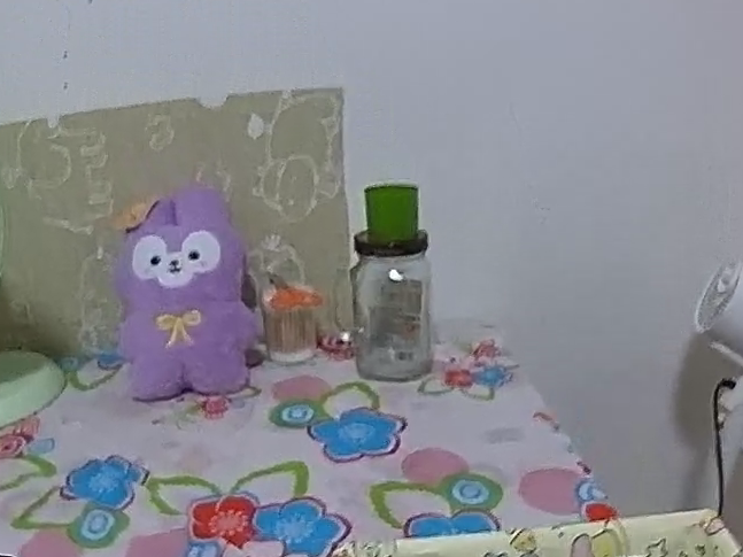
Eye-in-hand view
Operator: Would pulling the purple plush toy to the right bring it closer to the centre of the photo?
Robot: yes
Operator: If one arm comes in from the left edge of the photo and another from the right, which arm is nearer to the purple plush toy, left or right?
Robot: left
